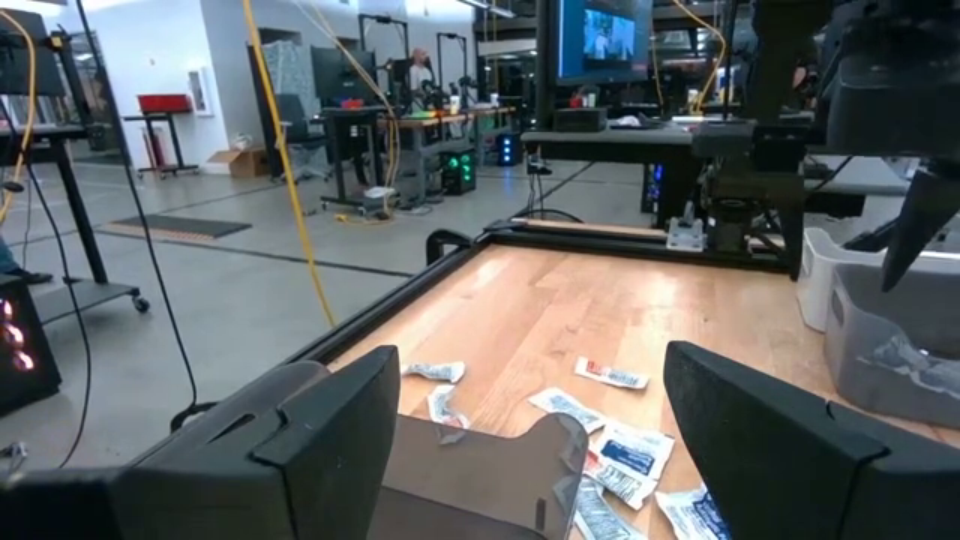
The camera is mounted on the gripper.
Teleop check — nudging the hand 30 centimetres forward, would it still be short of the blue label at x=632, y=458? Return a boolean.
false
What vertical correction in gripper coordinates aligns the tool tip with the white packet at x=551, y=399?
17.8 centimetres down
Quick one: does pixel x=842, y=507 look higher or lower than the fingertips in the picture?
lower
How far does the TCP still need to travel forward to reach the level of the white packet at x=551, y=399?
24.6 centimetres
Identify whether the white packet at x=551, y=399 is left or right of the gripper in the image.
right
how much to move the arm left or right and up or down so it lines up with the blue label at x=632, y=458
9.1 centimetres to the right / 17.6 centimetres down
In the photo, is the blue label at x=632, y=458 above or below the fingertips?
below
